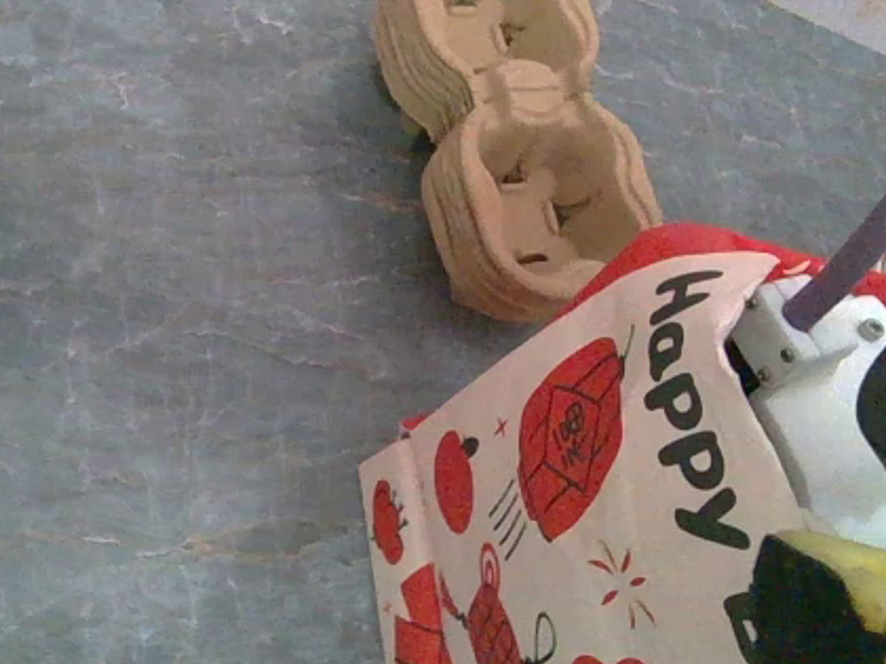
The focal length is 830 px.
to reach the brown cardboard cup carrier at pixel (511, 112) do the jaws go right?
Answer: yes
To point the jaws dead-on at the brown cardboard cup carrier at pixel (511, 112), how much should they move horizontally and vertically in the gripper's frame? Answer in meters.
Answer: right: 0.082 m, down: 0.035 m
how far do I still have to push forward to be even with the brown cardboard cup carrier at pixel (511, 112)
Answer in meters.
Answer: around 0.334 m
